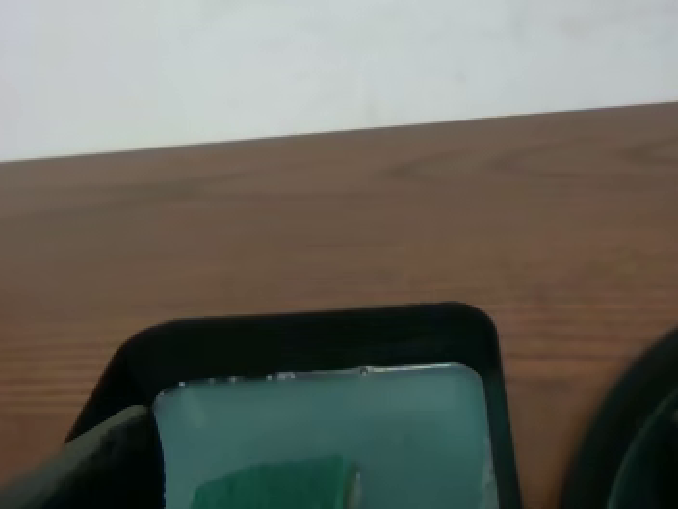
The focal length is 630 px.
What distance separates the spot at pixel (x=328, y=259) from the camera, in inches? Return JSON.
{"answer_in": 17.2}

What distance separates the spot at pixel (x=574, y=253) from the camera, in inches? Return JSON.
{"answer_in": 15.6}

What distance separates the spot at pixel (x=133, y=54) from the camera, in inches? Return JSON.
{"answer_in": 23.5}

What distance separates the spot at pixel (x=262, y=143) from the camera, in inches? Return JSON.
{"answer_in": 24.5}

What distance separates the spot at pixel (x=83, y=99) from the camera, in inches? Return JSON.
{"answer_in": 24.8}

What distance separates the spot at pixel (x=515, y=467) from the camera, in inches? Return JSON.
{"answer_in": 9.8}

